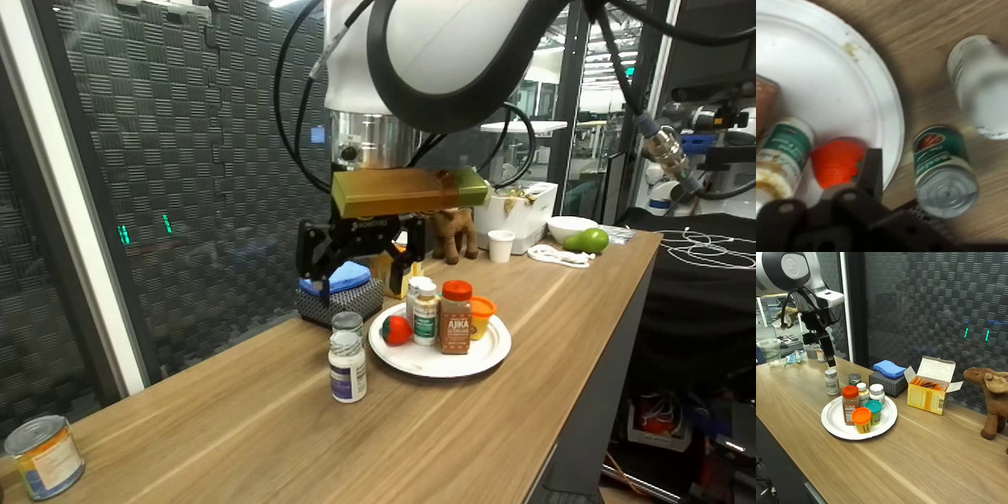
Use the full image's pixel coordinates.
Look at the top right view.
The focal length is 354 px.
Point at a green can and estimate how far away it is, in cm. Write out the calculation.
Position in the image: (939, 153)
Opposite edges: (928, 128), (955, 217)
Size in the image = √((955 − 928)² + (217 − 128)²) = 93 px
Physical size ≈ 7.6 cm
Depth = focal length × physical size ÷ size in the image = 354 × 7.6 ÷ 93 = 28.9 cm
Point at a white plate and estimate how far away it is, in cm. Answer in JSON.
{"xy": [828, 91], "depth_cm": 28.3}
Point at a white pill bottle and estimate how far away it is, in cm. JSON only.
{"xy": [997, 96], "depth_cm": 20.0}
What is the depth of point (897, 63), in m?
0.28
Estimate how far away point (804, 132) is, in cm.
28.3
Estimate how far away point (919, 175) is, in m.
0.26
